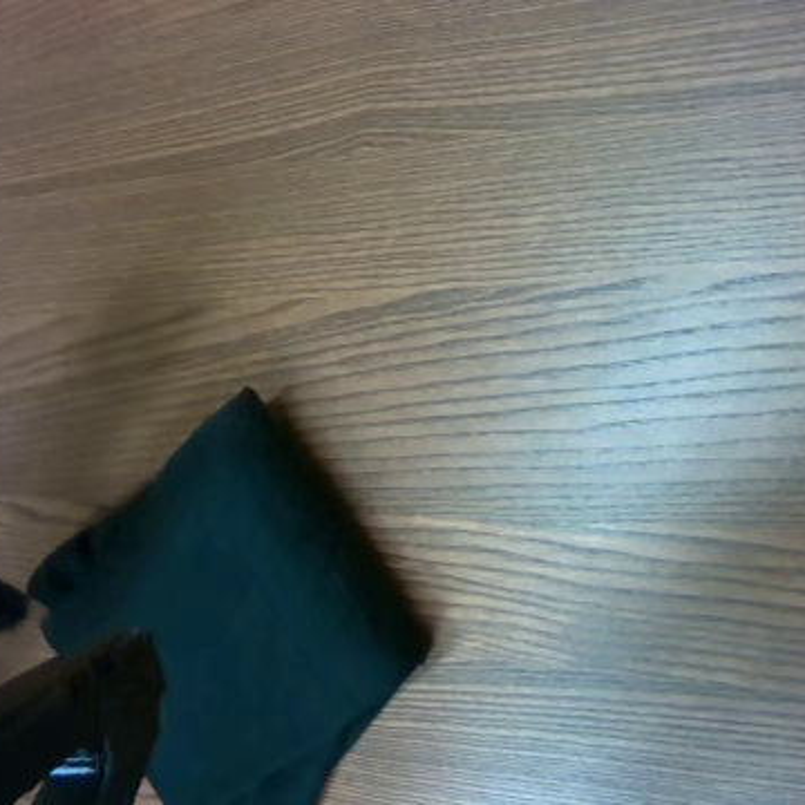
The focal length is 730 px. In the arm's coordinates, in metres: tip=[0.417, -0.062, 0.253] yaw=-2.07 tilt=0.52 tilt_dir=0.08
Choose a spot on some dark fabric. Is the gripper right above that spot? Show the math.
Dark fabric: pixel (231, 566)
Spot straight below the gripper: (667, 475)
Gap right in the picture ≈ -0.221 m
Gap up in the picture ≈ -0.052 m
Picture right, in the arm's axes = (cos(yaw), sin(yaw)) = (cos(-2.07), sin(-2.07)) = (-0.479, -0.878)
Picture up, in the arm's axes = (-sin(yaw), cos(yaw)) = (0.878, -0.479)
Move = gap right * picture right + gap up * picture up = -0.221 * (-0.479, -0.878) + (-0.052) * (0.878, -0.479) = (0.060, 0.219) m
Goal = tip + move = (0.417, -0.062) + (0.060, 0.219) = (0.477, 0.157) m
Length of the move = sqrt(0.060^2 + 0.219^2) = 0.227 m
Lined up (within 0.02 m)? 0.227 >= 0.02, so no
